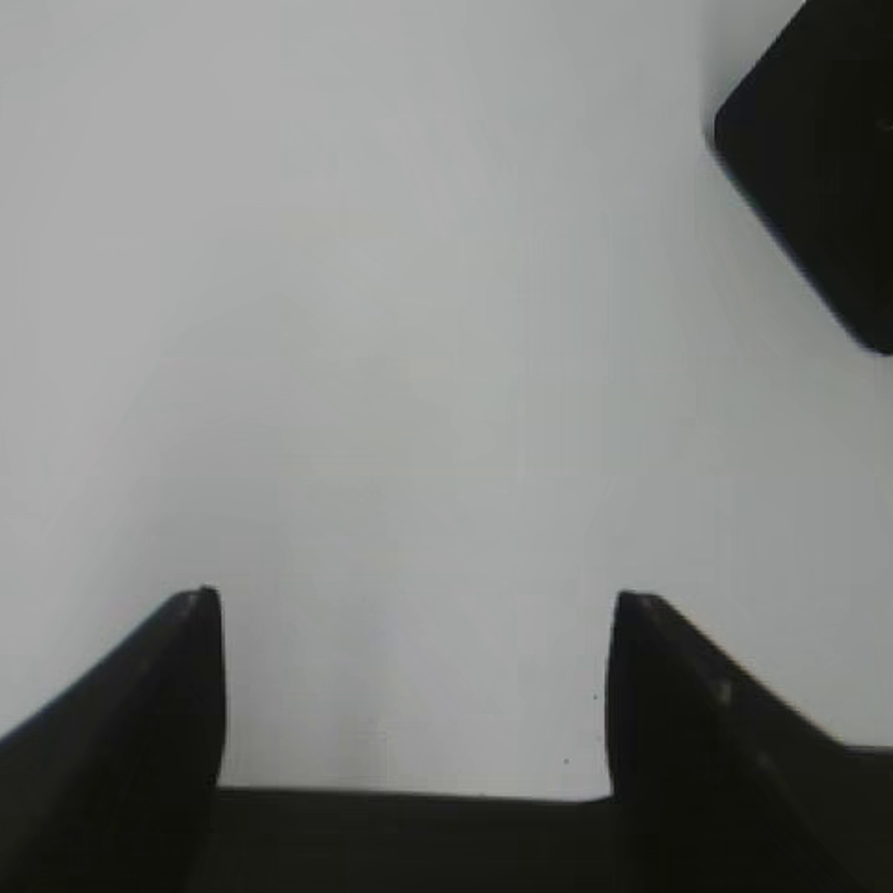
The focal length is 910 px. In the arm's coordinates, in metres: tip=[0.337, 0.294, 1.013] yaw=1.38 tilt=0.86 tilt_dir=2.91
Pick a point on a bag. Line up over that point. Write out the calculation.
Bag: at (873, 168)
Spot straight below the gripper: (374, 811)
Error right in the image ≈ 0.202 m
Error up in the image ≈ 0.243 m
Image right, in the arm's axes = (cos(yaw), sin(yaw)) = (cos(1.38), sin(1.38)) = (0.190, 0.982)
Image up, in the arm's axes = (-sin(yaw), cos(yaw)) = (-0.982, 0.190)
Move = error right × image right + error up × image up = 0.202 × (0.190, 0.982) + 0.243 × (-0.982, 0.190) = (-0.200, 0.245) m
New position = tip + move = (0.337, 0.294) + (-0.200, 0.245) = (0.137, 0.539) m
Distance to move = √((-0.200)² + 0.245²) = 0.316 m
Lined up before the move (within 0.02 m)? 0.316 ≥ 0.02, so no
